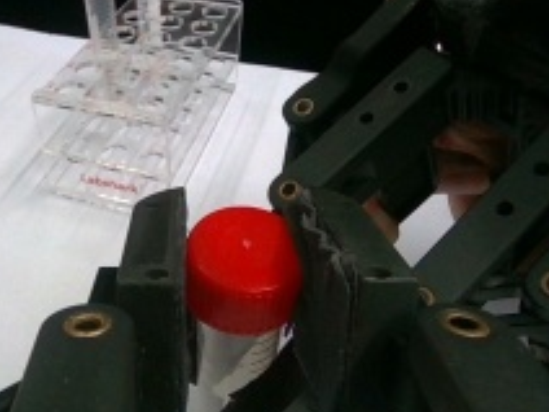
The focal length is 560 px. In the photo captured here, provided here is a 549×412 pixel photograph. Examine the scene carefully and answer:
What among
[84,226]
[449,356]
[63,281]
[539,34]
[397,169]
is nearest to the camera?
[449,356]

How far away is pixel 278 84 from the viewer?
459 millimetres

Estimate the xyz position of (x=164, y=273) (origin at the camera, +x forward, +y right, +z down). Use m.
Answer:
(0.077, -0.015, 0.009)

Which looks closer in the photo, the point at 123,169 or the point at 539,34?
the point at 539,34

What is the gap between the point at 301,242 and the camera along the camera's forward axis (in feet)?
0.30

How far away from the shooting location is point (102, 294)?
0.08 meters

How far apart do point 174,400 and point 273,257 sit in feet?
0.09

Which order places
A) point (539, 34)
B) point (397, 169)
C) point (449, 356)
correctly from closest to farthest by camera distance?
point (449, 356) → point (539, 34) → point (397, 169)

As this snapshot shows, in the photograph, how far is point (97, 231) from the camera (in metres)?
0.32

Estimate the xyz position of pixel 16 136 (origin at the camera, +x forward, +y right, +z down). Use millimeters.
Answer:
(376, -182, -50)

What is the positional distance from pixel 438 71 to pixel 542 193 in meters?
0.04

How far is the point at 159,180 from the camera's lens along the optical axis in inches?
13.49

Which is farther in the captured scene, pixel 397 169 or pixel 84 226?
pixel 84 226

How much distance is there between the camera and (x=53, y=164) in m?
0.36

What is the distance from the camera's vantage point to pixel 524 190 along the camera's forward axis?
113mm

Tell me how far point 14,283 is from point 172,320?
0.25 m

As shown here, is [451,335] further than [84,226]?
No

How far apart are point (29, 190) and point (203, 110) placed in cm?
14.2

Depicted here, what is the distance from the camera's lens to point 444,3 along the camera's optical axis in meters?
0.13

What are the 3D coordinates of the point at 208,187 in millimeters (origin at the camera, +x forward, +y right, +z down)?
(361, -44, -11)

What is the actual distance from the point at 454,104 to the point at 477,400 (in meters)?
0.10

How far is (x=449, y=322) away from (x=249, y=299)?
0.03 m

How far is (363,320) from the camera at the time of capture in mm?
76
